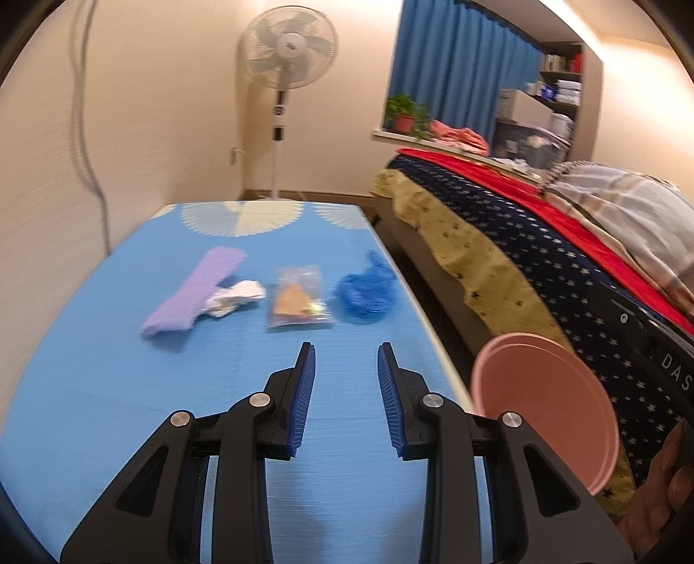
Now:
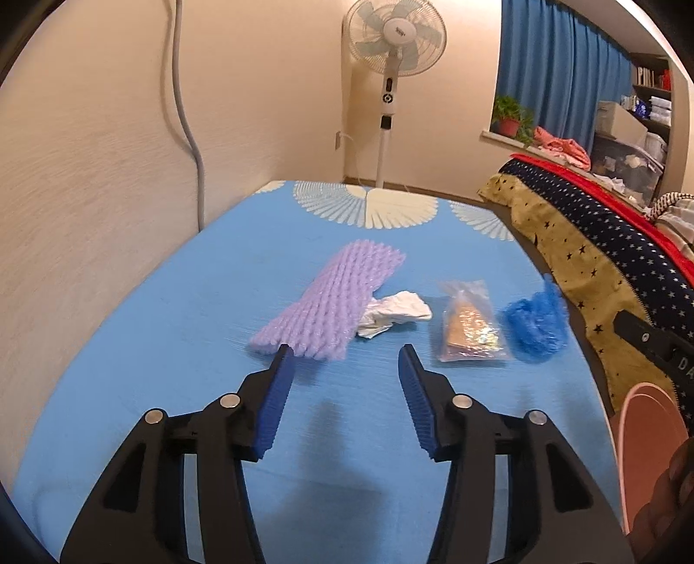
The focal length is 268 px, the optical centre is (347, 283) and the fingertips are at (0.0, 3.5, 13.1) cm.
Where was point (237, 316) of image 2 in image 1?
[133, 315]
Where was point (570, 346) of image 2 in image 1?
[402, 307]
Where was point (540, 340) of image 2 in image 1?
[362, 304]
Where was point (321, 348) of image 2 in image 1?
[178, 326]
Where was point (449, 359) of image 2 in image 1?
[275, 324]
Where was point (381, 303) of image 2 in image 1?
[226, 291]
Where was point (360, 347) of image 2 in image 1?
[215, 324]
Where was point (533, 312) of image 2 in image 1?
[357, 283]
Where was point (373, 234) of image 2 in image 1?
[236, 241]
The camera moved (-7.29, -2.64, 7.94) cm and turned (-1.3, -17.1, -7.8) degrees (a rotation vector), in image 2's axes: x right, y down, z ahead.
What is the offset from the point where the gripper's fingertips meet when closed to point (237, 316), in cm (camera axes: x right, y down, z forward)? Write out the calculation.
Match in image 1: (133, 315)
Lens distortion: too large to triangulate
Depth by eye ≈ 21.3 cm
Right of the camera ≈ -9.4 cm
Down from the camera ≈ 2.8 cm
Offset = (right, down, depth) − fingertips = (-9.4, 2.8, 21.3) − (0.0, 3.5, 13.1) = (-9.4, -0.7, 8.2) cm
Between the fingers? no
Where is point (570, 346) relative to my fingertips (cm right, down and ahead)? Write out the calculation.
Match in image 1: (402, 307)
Lens distortion: too large to triangulate
Depth by eye ≈ 19.6 cm
Right of the camera ≈ 22.6 cm
Down from the camera ≈ 6.4 cm
Offset = (right, down, depth) − fingertips = (22.6, 6.4, 19.6) − (0.0, 3.5, 13.1) = (22.6, 2.9, 6.5) cm
Between the fingers? no
